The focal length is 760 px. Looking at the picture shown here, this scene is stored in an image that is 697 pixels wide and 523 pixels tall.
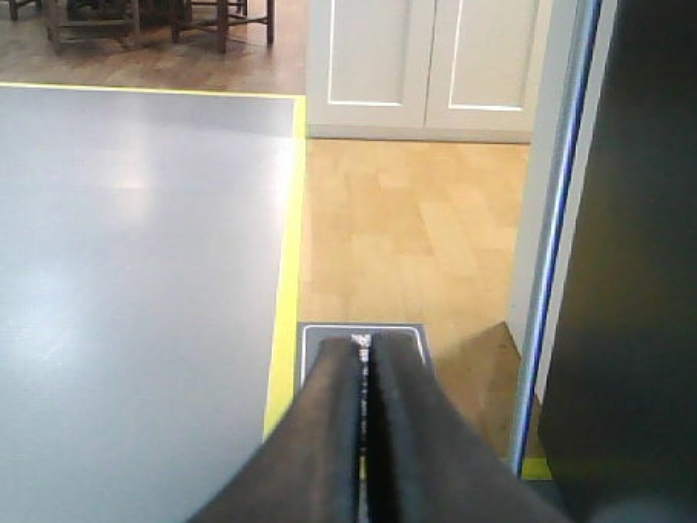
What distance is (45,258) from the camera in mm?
2117

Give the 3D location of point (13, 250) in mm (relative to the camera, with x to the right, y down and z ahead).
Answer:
(-931, -32, 2147)

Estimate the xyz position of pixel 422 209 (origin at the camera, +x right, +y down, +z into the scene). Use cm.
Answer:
(24.5, -17.3, 249.3)

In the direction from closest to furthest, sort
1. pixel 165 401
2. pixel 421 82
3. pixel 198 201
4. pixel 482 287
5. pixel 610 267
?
pixel 610 267
pixel 165 401
pixel 482 287
pixel 198 201
pixel 421 82

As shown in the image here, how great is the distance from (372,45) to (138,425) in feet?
6.224

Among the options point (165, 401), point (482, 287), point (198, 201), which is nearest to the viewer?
point (165, 401)

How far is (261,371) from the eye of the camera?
1.693 meters

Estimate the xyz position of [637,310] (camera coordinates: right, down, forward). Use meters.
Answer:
(0.393, 0.066, 1.036)

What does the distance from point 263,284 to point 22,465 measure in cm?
76.1

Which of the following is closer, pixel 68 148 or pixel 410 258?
pixel 410 258

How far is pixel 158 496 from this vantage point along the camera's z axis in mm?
1380

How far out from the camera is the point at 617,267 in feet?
3.623

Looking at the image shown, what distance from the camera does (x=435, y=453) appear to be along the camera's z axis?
8.5 cm

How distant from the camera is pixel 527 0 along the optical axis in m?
2.860

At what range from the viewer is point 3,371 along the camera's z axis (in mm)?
1678

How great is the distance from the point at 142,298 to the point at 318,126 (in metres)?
1.373

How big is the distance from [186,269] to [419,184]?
3.156ft

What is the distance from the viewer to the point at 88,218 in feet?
7.686

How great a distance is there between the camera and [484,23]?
2.896 meters

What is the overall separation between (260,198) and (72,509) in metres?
1.330

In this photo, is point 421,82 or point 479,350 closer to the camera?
point 479,350

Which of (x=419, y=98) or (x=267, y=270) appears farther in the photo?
(x=419, y=98)

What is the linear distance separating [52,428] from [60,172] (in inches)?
54.02
